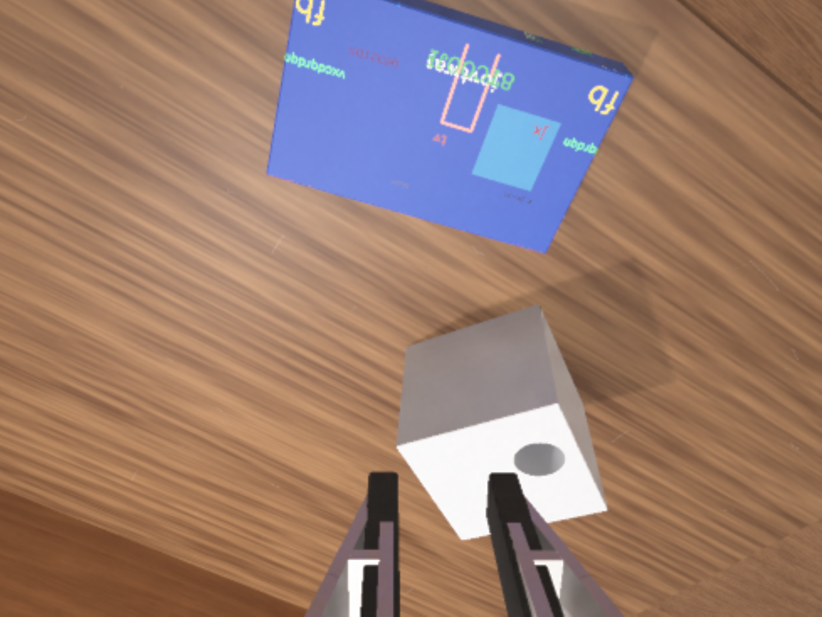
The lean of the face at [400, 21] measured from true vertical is 90 degrees.
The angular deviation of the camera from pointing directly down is 37 degrees.
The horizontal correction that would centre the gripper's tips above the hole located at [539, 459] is 14 cm.
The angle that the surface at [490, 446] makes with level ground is 0 degrees.
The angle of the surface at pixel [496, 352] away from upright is 0 degrees.
